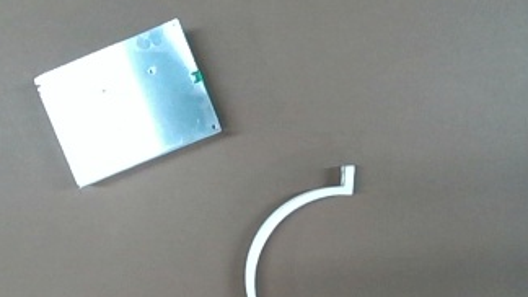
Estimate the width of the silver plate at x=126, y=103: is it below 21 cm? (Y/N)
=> Y
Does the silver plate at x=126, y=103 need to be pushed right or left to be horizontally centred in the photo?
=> right
